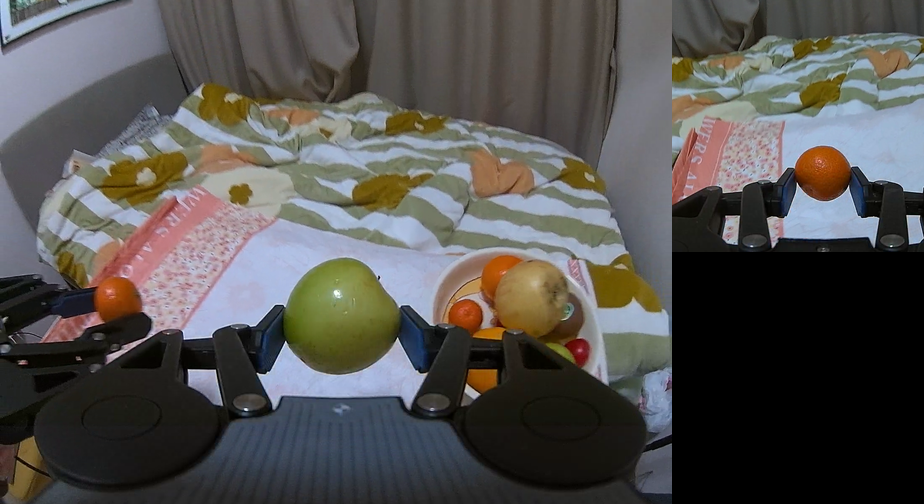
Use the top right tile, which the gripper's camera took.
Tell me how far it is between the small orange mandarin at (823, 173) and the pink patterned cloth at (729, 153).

The distance is about 30 cm.

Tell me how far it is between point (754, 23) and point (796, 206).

The distance is about 129 cm.

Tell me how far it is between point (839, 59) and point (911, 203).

The distance is about 101 cm.

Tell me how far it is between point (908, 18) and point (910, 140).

The distance is about 135 cm.

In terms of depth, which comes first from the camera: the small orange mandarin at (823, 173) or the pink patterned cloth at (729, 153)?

The small orange mandarin is nearer the lens.

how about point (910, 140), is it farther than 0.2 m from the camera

Yes

